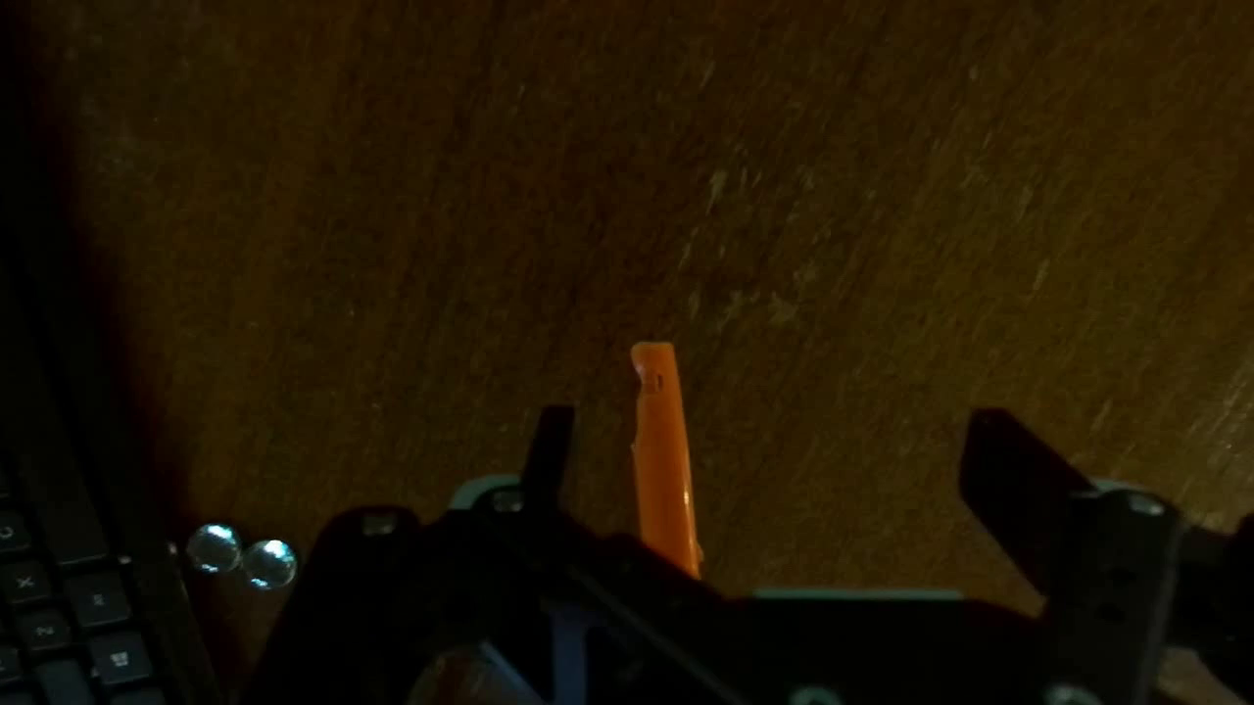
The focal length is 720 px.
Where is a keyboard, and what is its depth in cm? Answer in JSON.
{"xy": [74, 588], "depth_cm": 24.4}
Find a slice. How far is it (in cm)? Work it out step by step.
Pixel: (666, 466)
Edge pixels: (632, 464), (690, 457)
Apparent size = sqrt((690 - 632)^2 + (464 - 457)^2) = 58 px
Actual size ≈ 1.8 cm
Distance from the camera = focal length * actual size / apparent size = 720 * 1.8 / 58 = 22.3 cm
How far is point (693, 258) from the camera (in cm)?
24.6
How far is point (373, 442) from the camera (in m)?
0.26
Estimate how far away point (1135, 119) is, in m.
0.24
